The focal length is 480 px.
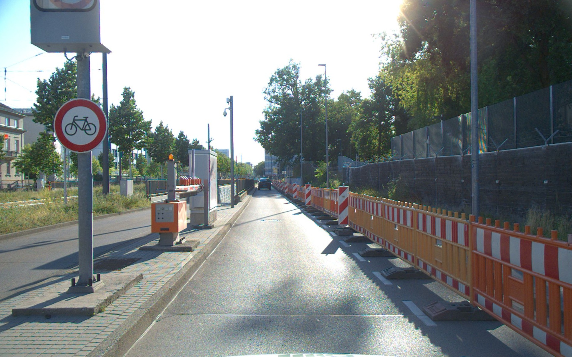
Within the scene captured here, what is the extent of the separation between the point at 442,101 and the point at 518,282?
44.1 meters

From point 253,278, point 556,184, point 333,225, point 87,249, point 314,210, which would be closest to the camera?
point 253,278

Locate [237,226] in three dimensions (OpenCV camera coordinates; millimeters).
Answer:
(-1697, 1576, 15462)

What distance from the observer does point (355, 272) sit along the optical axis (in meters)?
8.14

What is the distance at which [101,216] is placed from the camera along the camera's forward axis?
61.1 feet

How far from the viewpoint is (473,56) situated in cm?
1143

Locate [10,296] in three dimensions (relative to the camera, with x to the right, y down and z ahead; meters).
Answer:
(-3.65, 1.49, 6.25)

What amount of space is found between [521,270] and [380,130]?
67987 mm

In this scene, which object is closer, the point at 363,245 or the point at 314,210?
the point at 363,245

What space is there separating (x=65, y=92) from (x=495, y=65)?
1846 centimetres

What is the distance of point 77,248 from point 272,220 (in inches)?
328

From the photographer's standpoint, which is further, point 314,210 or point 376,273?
point 314,210

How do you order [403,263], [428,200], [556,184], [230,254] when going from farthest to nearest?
[428,200], [556,184], [230,254], [403,263]

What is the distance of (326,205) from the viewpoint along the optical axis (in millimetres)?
20093

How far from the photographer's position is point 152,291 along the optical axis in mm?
5944

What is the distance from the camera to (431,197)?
1964 cm

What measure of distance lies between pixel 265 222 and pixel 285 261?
814cm

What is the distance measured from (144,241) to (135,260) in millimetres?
2763

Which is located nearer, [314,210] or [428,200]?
[428,200]

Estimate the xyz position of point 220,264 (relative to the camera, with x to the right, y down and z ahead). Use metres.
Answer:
(-1.28, 1.53, 8.67)

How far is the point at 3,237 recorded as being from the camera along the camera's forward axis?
1153cm

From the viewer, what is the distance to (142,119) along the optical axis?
30.5 metres

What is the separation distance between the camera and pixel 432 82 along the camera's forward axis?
44.1m
